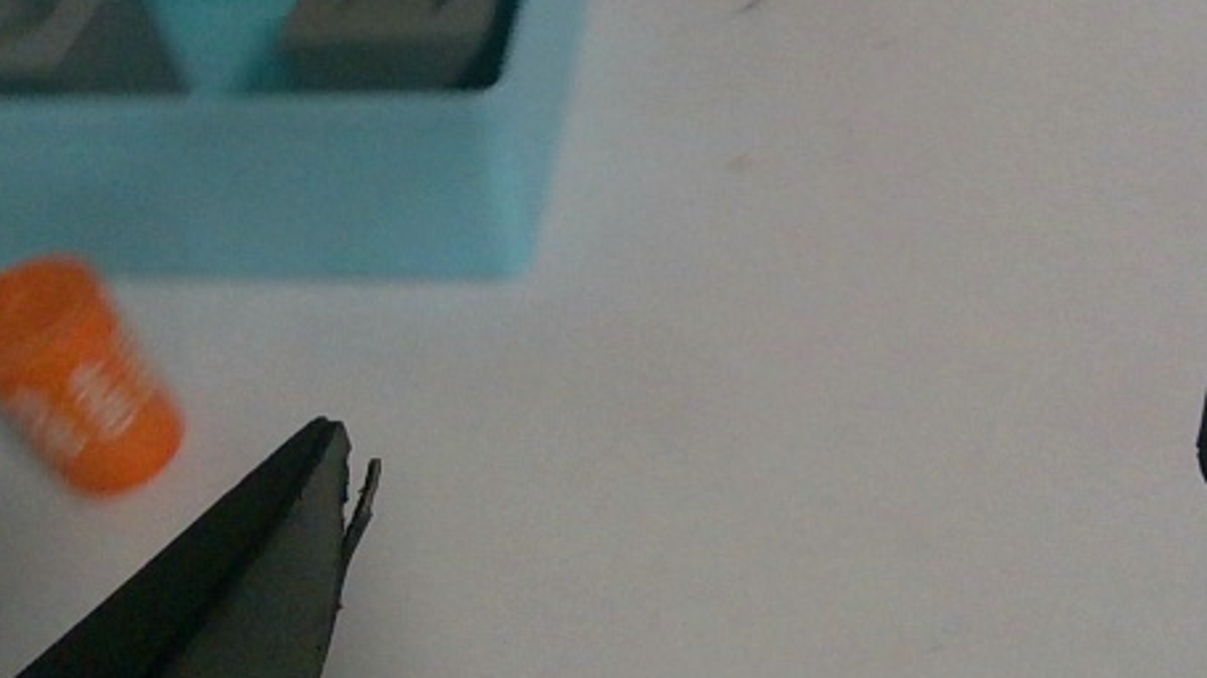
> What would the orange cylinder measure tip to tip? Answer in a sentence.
I'd say 8.9 cm.
